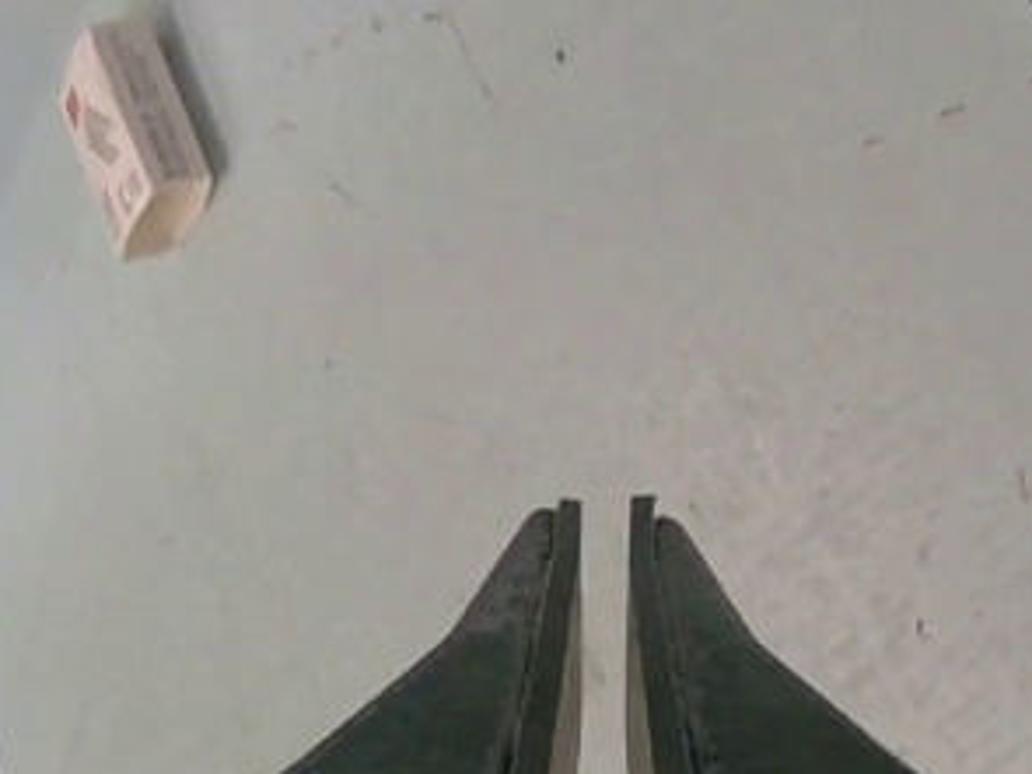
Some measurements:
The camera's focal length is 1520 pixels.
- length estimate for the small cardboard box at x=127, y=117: 5.9 cm.
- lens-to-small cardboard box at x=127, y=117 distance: 37.4 cm.
